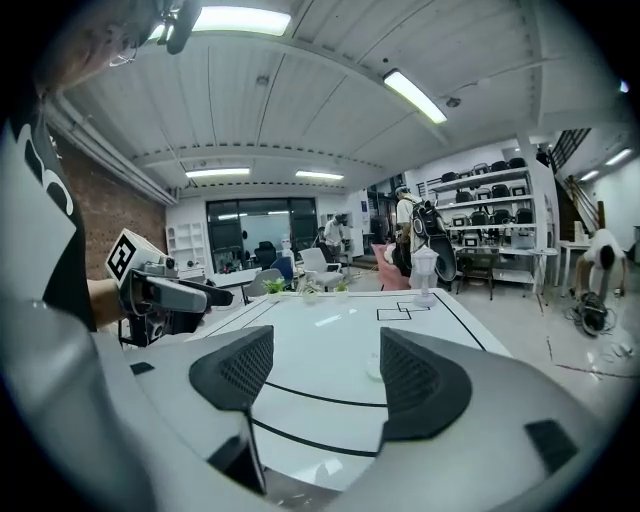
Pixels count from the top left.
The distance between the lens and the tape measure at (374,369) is 24 centimetres.
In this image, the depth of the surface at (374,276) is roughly 357 centimetres.
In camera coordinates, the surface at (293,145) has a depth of 258 centimetres.
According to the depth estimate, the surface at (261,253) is 301 centimetres from the camera.
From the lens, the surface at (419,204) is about 139 centimetres away.
